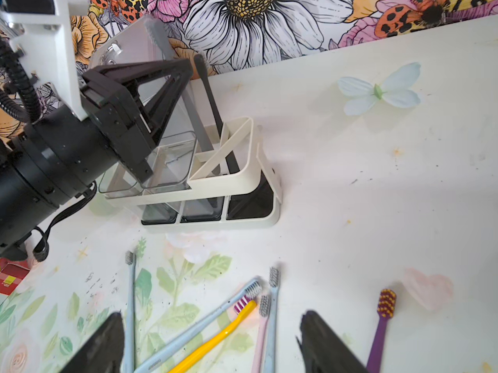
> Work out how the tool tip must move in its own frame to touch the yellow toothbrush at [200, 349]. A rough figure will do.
Left: 1 cm, down: 21 cm, forward: 12 cm
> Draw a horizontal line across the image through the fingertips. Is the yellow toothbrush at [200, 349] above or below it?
Below
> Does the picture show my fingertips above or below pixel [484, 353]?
Above
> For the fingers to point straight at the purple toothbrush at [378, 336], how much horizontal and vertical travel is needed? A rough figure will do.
Right: 15 cm, down: 14 cm
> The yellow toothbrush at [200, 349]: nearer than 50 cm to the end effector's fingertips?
Yes
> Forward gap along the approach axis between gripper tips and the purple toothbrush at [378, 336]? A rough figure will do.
9 cm
